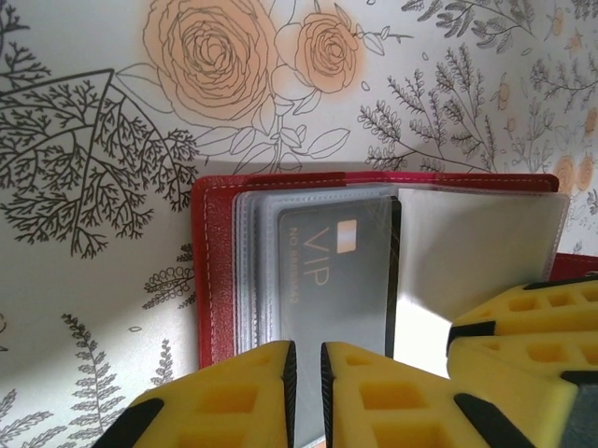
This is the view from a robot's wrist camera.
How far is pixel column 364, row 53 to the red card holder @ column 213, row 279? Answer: 9.8 centimetres
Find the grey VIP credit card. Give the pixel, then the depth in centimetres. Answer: column 332, row 289, 12.6 centimetres
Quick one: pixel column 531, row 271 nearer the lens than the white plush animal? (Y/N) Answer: I'd need a view that shows the white plush animal, and this one doesn't.
